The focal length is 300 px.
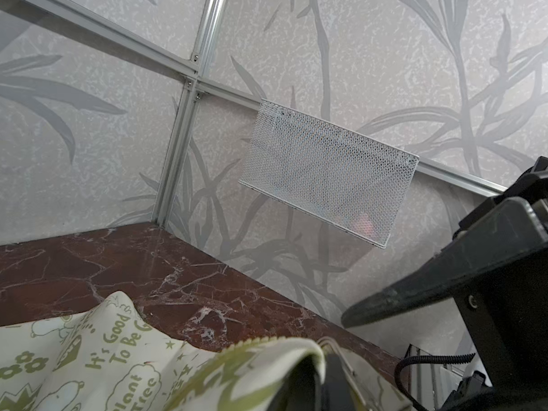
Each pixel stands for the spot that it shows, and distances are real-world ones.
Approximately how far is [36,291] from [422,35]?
2.659 ft

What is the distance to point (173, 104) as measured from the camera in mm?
835

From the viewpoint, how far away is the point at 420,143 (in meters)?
0.62

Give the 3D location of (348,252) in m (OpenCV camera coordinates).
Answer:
(0.183, 0.105, 0.710)

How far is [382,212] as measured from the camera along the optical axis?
0.58 meters

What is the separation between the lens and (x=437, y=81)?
23.43 inches

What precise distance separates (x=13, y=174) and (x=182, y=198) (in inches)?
14.17

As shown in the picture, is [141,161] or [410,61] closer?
[410,61]

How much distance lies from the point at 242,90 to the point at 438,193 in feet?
1.77

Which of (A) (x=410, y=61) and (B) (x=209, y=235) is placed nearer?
(A) (x=410, y=61)

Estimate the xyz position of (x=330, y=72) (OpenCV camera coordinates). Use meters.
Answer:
(0.136, -0.294, 0.700)

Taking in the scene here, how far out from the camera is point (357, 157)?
636 millimetres

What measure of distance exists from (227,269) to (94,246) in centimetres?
26.2

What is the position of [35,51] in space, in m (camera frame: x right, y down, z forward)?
(-0.385, -0.239, 0.566)

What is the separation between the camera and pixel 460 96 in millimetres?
576

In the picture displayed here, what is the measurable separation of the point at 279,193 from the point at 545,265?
572 millimetres

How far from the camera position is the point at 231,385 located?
79mm

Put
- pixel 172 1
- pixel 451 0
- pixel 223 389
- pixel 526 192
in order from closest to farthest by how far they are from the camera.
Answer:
pixel 223 389 < pixel 526 192 < pixel 451 0 < pixel 172 1

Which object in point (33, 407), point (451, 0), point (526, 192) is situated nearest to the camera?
point (526, 192)

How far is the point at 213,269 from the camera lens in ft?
2.37

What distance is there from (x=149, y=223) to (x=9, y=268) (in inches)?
12.45

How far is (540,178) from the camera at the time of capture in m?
0.11

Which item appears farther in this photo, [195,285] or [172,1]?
[172,1]
